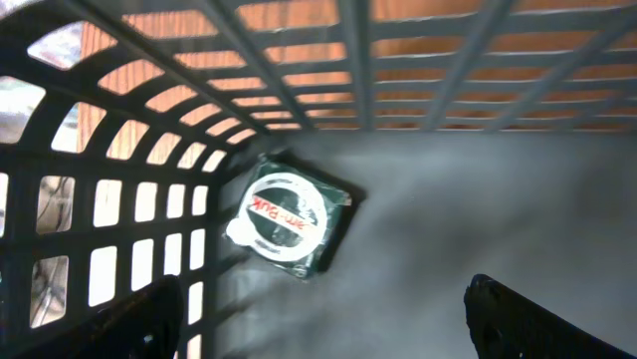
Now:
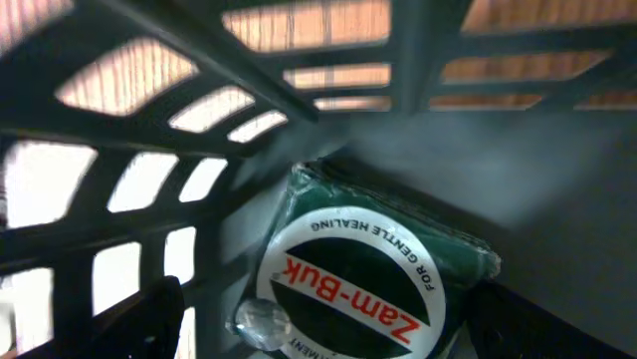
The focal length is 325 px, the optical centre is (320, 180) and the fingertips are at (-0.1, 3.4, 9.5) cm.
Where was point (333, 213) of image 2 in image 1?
[277, 176]
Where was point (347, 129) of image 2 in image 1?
[286, 140]
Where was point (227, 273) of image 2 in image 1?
[222, 216]
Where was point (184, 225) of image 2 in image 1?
[204, 184]
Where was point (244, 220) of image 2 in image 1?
[232, 188]
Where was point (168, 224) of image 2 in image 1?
[196, 181]
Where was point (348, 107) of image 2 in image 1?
[282, 128]
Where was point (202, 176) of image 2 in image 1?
[214, 159]
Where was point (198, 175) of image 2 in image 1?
[212, 158]
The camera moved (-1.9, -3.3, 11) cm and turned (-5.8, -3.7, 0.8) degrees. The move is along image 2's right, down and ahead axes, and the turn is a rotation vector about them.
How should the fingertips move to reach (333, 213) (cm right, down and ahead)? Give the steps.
Same point in image 1: (277, 176)
Lens distortion: small
With the camera's turn undone = (277, 176) rotated by (5.8, 3.7, -0.8) degrees = (298, 144)
Disparity in y = 144 - 213 = -69 px
Pixels from centre = 144 - 180 = -36 px
Depth = (focal length · move down - pixels from centre · move ahead) / disparity = (325 · (-3.3) - (-36) · 11) / (-69) = (-1072.5 - (-396)) / (-69) = -676.5 / (-69) = 9.8 cm
Right of the camera = (x - centre x) · depth / focal length = (333 - 320) · 9.8 / 325 = 0.4 cm
Down from the camera = (y - centre y) · depth / focal length = (213 - 180) · 9.8 / 325 = 1.0 cm
From the fingertips = (right, down, depth) - fingertips = (0.4, 1.0, 9.8) - (-0.1, 3.4, 9.5) = (0.5, -2.4, 0.3) cm
Is that point where the fingertips would close? no
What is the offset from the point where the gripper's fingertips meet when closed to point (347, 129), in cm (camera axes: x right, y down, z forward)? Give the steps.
Same point in image 1: (286, 140)
Lens distortion: small
With the camera's turn undone = (286, 140) rotated by (5.8, 3.7, -0.8) degrees = (306, 107)
Disparity in x = 306 - 347 = -41 px
Pixels from centre = 306 - 320 = -14 px
Depth = (focal length · move right - pixels from centre · move ahead) / disparity = (325 · (-1.9) - (-14) · 11) / (-41) = (-617.5 - (-154)) / (-41) = -463.5 / (-41) = 11.3 cm
Right of the camera = (x - centre x) · depth / focal length = (347 - 320) · 11.3 / 325 = 0.9 cm
Down from the camera = (y - centre y) · depth / focal length = (129 - 180) · 11.3 / 325 = -1.8 cm
From the fingertips = (right, down, depth) - fingertips = (0.9, -1.8, 11.3) - (-0.1, 3.4, 9.5) = (1.0, -5.2, 1.8) cm
Is that point where the fingertips would close? no
